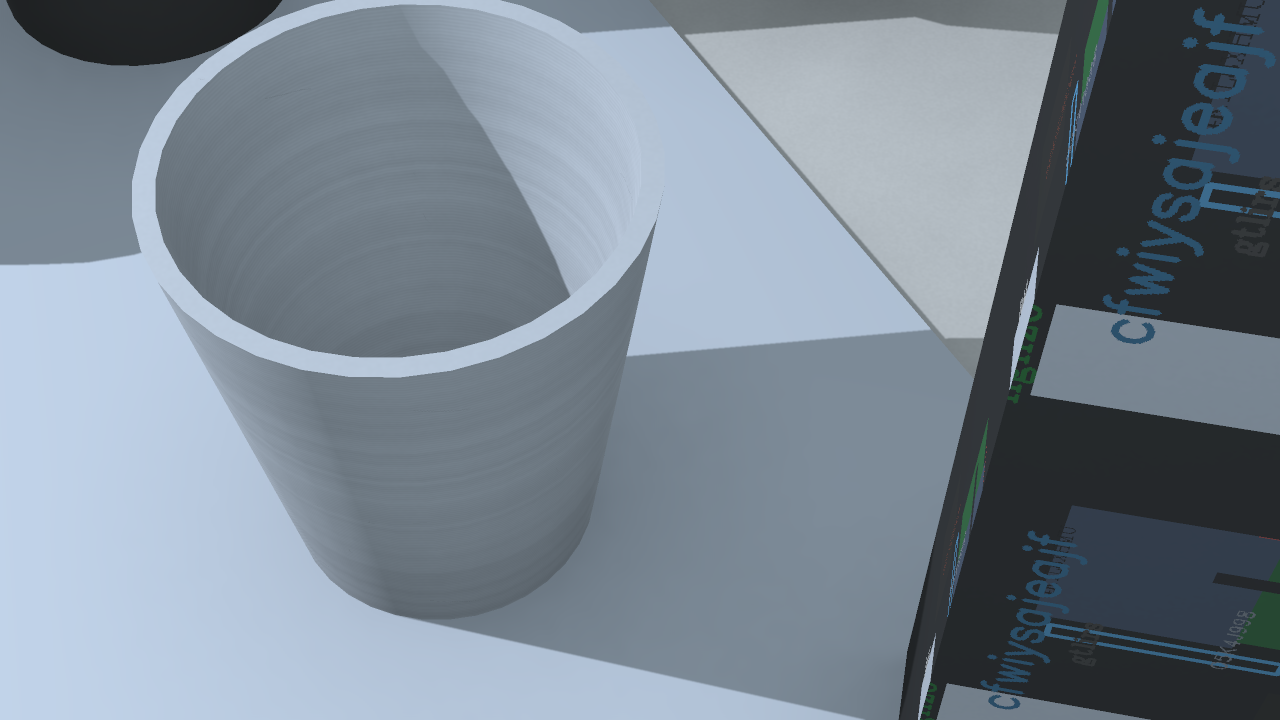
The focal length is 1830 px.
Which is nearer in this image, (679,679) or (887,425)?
(679,679)

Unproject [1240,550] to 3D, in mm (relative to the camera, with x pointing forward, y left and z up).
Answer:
(183, -60, -19)

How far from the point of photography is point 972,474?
0.661 feet

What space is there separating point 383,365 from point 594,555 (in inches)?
3.23

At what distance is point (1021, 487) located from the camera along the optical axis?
182 mm

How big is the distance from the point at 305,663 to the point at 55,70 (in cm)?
14.5

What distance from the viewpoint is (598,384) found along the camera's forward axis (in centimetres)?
24.6

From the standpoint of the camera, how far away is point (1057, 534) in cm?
18.8

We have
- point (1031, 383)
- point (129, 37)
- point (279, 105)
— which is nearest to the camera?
point (1031, 383)

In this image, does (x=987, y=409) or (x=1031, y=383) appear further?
(x=987, y=409)

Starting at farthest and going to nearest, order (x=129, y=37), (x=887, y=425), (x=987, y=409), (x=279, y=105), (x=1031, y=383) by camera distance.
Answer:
(x=129, y=37) → (x=887, y=425) → (x=279, y=105) → (x=987, y=409) → (x=1031, y=383)

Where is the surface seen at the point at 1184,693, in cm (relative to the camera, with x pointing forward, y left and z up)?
(20.7, -6.2, -3.8)

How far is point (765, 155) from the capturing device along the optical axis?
1.133 feet

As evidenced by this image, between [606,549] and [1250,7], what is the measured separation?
177 mm

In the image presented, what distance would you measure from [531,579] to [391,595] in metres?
0.022

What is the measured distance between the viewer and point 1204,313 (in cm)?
15.7

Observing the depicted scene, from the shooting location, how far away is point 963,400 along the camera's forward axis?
1.017 feet

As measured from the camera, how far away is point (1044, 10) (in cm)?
37.4

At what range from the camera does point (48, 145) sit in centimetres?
34.6

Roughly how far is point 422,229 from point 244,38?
0.150 feet

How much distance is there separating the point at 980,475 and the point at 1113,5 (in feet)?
0.220

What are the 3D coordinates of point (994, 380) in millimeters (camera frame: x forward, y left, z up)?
(192, -37, -2)
